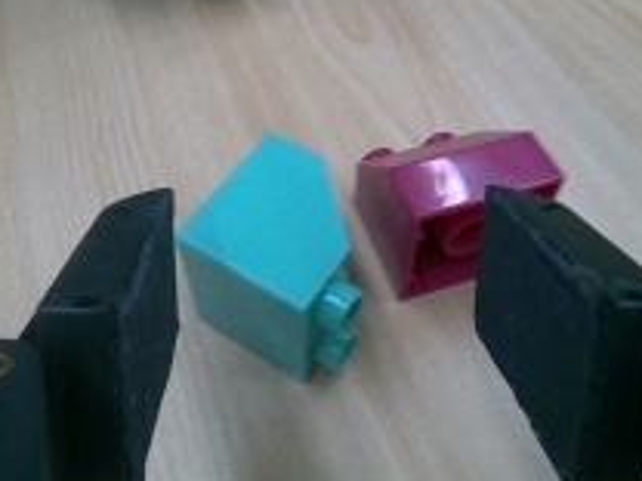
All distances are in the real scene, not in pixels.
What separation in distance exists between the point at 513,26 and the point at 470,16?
13mm

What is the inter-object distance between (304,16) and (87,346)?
0.164 metres

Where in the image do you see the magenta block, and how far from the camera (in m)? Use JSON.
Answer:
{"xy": [455, 208], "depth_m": 0.129}

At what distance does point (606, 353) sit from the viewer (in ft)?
0.239

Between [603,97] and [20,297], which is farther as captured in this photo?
[603,97]

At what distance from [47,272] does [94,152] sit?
38 millimetres

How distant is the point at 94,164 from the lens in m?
0.173

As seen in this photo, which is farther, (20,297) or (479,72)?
(479,72)

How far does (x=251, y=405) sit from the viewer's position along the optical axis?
138 millimetres

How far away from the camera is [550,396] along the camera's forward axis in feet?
0.271

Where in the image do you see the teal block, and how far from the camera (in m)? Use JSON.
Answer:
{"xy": [266, 251], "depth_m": 0.122}

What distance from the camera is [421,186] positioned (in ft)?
0.427

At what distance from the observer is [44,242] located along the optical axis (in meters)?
0.160

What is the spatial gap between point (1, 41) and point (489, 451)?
181 mm

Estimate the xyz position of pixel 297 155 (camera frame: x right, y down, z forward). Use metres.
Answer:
(-0.005, -0.017, 0.135)

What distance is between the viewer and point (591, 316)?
74mm

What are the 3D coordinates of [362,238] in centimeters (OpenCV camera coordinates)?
(1.0, -0.1, 16.1)

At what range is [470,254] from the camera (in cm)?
15.5

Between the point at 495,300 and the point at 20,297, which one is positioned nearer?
the point at 495,300
